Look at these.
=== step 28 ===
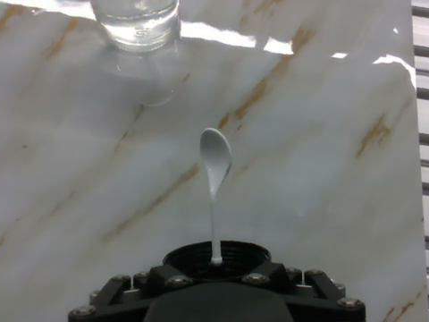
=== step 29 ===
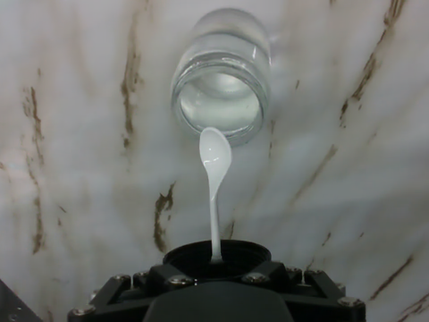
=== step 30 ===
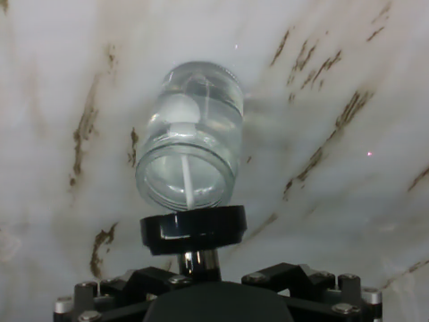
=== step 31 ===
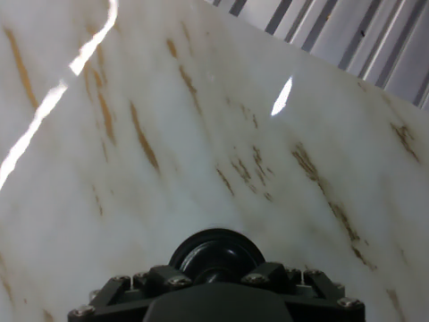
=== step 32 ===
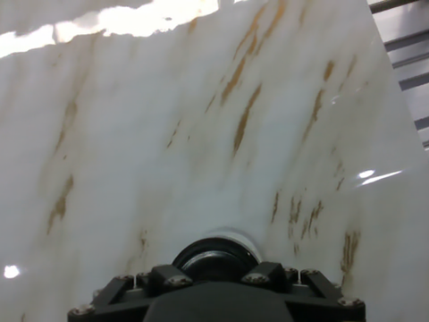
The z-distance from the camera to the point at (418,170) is 371 millimetres.
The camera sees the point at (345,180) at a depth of 371 millimetres.
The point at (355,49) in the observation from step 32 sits 383 millimetres from the camera.
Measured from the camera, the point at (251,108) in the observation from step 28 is 310 millimetres away.
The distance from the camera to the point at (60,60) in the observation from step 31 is 387 millimetres.
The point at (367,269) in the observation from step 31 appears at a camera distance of 358 millimetres.
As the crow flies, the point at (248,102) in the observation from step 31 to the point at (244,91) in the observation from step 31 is 11 millimetres.
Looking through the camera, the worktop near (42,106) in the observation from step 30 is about 337 millimetres away.
